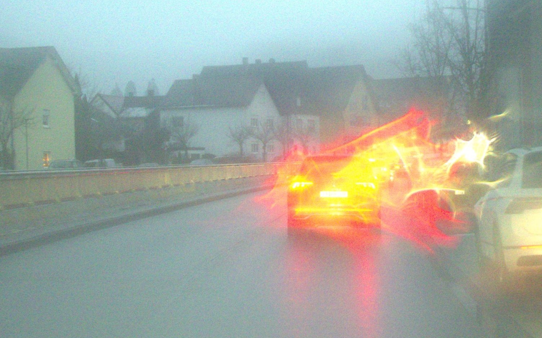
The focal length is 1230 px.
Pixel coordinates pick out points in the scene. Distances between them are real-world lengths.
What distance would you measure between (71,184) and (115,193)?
4.50m

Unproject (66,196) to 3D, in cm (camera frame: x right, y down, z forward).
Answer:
(-424, 57, 2568)

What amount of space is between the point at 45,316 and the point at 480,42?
15283 millimetres

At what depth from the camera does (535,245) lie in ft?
42.4

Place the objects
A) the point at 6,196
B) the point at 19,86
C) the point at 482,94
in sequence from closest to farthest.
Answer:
1. the point at 6,196
2. the point at 482,94
3. the point at 19,86

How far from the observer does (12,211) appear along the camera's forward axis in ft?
71.2

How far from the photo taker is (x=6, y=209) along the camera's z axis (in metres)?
21.5

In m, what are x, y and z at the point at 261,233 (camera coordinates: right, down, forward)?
(-0.18, 1.19, 22.66)

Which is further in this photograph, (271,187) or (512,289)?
(271,187)

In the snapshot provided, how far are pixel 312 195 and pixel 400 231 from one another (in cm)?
176

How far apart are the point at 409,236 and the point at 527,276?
377 inches

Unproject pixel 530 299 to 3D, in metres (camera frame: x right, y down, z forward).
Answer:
(2.75, 1.37, 13.02)

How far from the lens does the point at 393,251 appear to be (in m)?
22.5

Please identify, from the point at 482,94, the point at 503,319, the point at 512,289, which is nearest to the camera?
the point at 503,319

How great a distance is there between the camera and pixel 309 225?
74.3ft

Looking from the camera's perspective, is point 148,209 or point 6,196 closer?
point 6,196

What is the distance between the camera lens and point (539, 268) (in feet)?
42.3

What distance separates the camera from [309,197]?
22674 mm

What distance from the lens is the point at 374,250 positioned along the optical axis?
2242cm

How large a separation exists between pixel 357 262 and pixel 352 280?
33cm

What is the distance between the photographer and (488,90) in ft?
81.4

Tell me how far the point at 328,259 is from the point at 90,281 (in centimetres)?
815

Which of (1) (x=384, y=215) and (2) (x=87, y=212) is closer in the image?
(1) (x=384, y=215)
